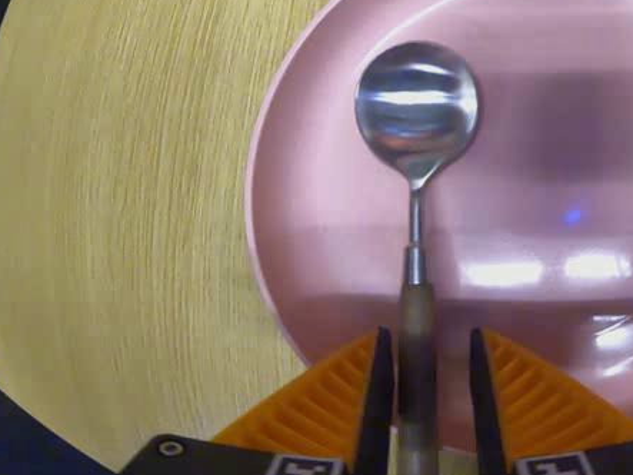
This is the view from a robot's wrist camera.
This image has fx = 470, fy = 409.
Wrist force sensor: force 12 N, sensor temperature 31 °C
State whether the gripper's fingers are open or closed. Open
Guess how far the point at (437, 133) is from the lens. In inches, please. Approximately 6.0 inches
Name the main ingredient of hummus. Chickpeas
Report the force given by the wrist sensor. 12 N
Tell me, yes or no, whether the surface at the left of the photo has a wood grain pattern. Yes, it has a light wood grain pattern.
If I'm looking through this camera, how far away is the point at (616, 119)? In inches, please. Approximately 5.1 inches
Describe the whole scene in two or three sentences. A metal spoon with a brown handle lies over a shiny pink plate on a surface with a light wood grain. A gripper with orange and black fingers reaches in from the bottom, with one finger on each side of the spoon's handle.
